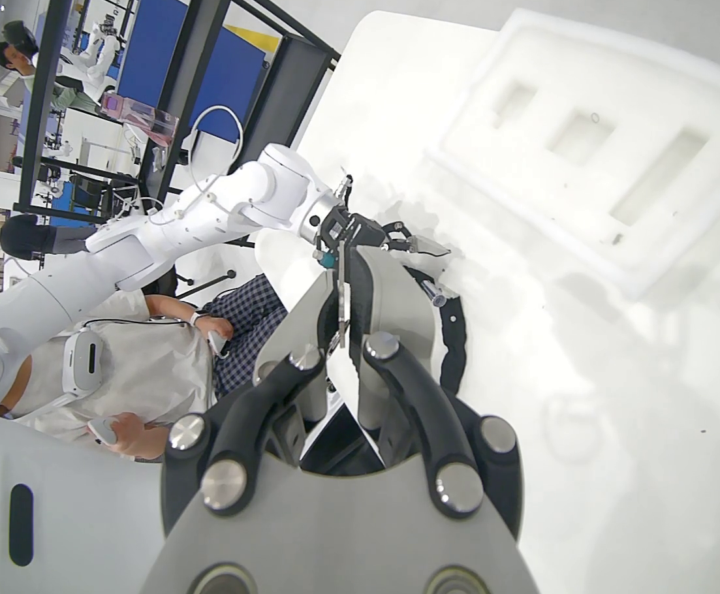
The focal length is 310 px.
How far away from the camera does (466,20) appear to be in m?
1.03

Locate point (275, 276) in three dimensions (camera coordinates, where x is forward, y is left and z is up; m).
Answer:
(0.721, 0.201, 0.048)

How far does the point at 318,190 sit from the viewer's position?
15.58 inches

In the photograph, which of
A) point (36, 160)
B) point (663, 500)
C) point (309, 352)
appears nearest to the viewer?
point (309, 352)

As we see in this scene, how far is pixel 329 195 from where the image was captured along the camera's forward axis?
0.40 meters

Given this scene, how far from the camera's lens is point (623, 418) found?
1.021ft

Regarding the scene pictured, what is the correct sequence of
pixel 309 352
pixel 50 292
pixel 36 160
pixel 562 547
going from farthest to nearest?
pixel 36 160 > pixel 50 292 > pixel 562 547 > pixel 309 352

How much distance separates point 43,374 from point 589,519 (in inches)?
41.02

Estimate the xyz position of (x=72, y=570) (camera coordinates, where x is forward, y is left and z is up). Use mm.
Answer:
(261, 256, -246)

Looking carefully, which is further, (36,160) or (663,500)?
(36,160)

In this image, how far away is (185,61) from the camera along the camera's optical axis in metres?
0.90

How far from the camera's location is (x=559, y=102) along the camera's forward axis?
318 millimetres

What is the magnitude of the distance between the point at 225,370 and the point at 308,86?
0.95 m

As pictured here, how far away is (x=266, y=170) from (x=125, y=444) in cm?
79.5

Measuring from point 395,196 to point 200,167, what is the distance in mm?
2760

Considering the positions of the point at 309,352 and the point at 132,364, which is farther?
the point at 132,364

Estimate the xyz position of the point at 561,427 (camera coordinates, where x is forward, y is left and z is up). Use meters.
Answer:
(0.349, -0.222, -0.145)

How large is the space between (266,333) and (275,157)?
0.57 meters

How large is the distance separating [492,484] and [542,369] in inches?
13.80

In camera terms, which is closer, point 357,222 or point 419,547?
point 419,547

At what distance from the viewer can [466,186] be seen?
423 millimetres

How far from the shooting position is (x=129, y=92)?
4.656 ft

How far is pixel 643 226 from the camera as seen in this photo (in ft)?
0.90
